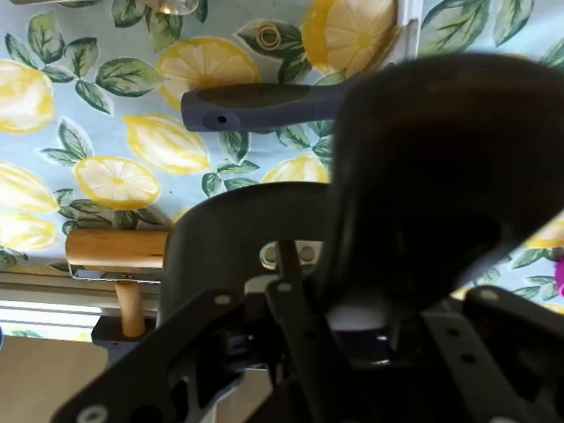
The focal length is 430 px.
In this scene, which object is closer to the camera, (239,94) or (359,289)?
(359,289)

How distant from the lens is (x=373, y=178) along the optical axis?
71 millimetres

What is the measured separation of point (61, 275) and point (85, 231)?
0.388ft

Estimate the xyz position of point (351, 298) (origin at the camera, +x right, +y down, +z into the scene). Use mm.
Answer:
(17, 21, 107)

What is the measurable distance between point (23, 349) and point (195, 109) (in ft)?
4.503

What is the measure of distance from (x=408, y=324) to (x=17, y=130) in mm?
364

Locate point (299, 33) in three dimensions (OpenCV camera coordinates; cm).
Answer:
(1.2, -12.2, 29.7)

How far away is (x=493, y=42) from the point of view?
0.306m

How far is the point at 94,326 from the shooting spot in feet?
1.624

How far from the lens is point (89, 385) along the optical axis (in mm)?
87

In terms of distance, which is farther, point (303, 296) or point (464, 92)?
point (303, 296)

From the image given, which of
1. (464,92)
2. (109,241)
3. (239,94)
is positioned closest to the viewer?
(464,92)

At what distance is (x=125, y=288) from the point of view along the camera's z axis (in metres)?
0.454

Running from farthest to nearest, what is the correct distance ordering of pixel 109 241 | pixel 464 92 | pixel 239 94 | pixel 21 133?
1. pixel 109 241
2. pixel 21 133
3. pixel 239 94
4. pixel 464 92

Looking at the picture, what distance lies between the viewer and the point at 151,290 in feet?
1.731

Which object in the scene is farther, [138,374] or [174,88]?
[174,88]

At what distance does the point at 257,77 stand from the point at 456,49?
13.9 cm

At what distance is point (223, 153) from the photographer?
37.4cm

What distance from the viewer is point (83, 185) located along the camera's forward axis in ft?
1.314

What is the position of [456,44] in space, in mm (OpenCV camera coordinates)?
(119, -114, 306)

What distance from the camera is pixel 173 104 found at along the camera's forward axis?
33.4 centimetres

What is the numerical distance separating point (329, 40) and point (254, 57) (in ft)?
0.174

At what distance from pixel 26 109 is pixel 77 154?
2.13 inches
